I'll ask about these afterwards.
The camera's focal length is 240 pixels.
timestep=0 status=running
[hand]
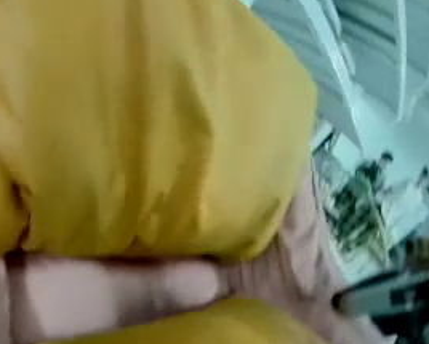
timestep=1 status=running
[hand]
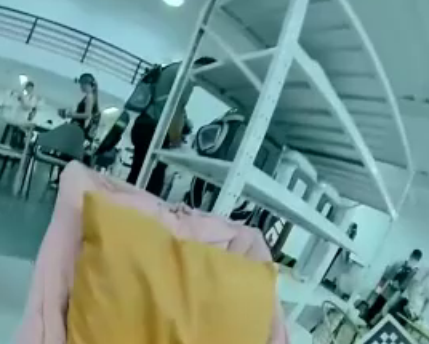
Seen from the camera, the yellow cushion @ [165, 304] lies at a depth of 0.35 m.
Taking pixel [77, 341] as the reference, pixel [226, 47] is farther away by 0.81 m.
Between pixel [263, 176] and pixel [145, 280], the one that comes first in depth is pixel [145, 280].
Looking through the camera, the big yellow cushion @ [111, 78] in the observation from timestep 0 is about 0.16 m away.
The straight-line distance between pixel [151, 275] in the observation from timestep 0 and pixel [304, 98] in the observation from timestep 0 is 0.36 m.
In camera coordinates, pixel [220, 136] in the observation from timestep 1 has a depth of 0.96 m.
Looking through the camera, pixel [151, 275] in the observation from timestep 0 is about 0.33 m away.
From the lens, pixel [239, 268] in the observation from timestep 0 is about 0.44 m away.
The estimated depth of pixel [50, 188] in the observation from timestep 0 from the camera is 0.13 m.
